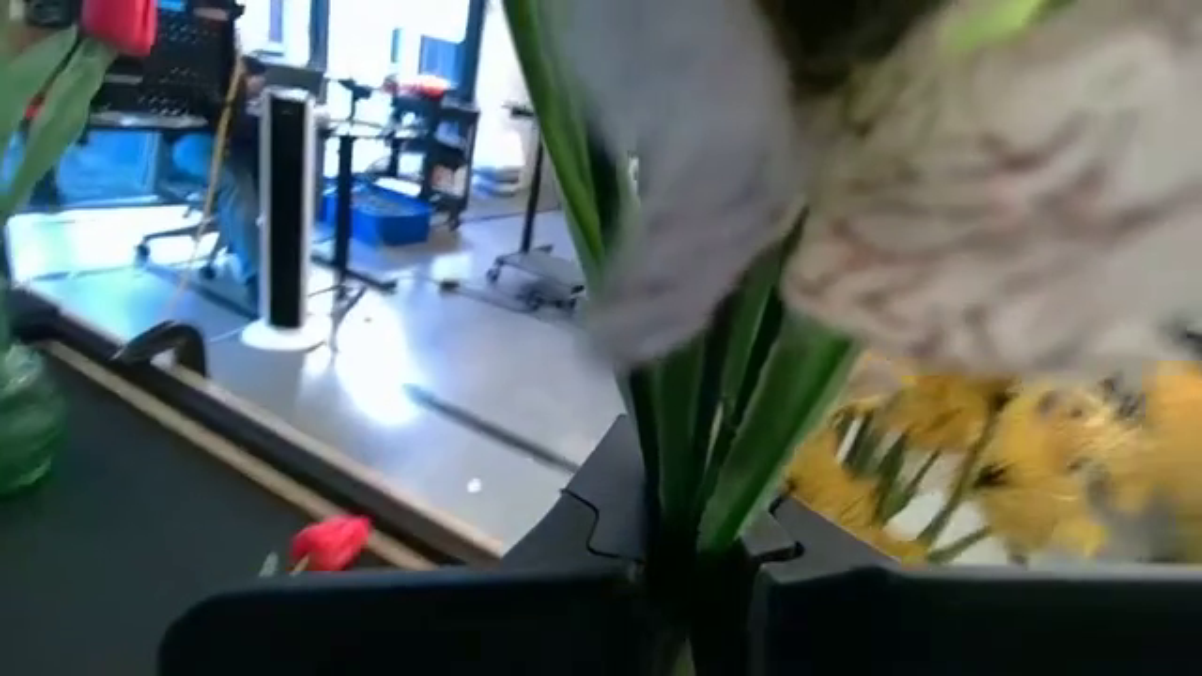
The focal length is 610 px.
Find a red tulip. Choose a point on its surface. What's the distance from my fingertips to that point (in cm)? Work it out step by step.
Where the fingertips would meet: at (674, 442), depth ≈ 10.9 cm
Red tulip: at (327, 545), depth ≈ 37.1 cm
Forward = object depth - fingertip depth = 37.1 - 10.9 = 26.2 cm
Right of the fingertips ≈ -18.6 cm
Down from the fingertips ≈ 10.8 cm
Straight-line distance = √(forward² + right² + down²) = √(26.2² + (-18.6)² + 10.8²) = 33.9 cm
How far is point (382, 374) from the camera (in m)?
2.342
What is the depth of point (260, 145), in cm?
223.5
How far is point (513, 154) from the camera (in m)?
4.201
